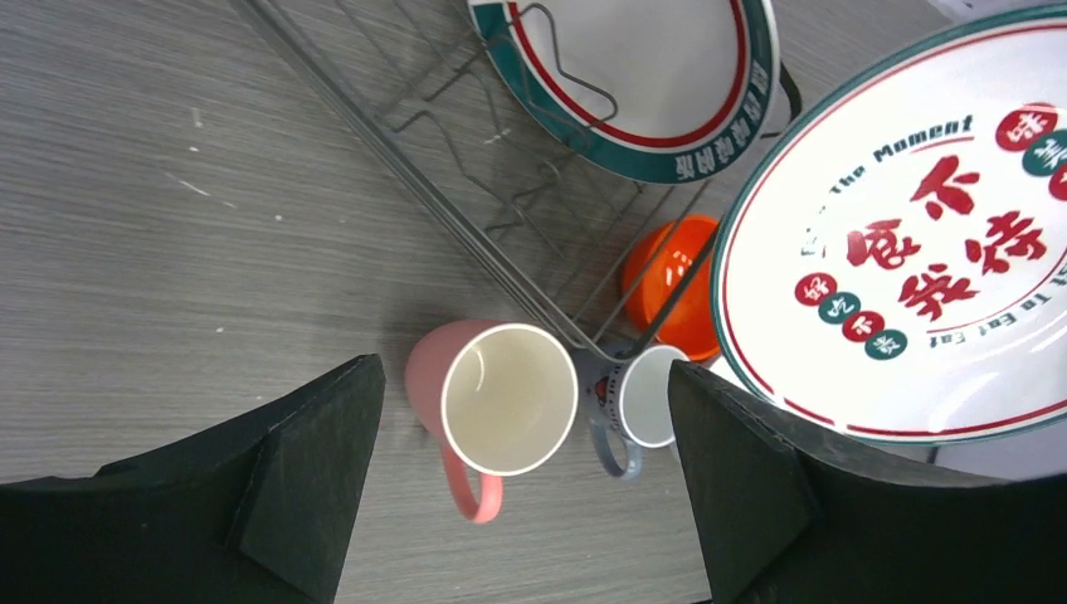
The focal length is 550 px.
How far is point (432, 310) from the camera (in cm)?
37.3
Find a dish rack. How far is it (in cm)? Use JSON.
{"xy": [527, 204], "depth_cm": 40.4}
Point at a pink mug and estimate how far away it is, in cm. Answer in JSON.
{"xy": [491, 380], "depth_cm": 37.4}
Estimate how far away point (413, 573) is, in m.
0.37
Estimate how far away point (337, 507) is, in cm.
11.7
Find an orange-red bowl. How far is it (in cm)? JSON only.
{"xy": [687, 332], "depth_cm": 43.8}
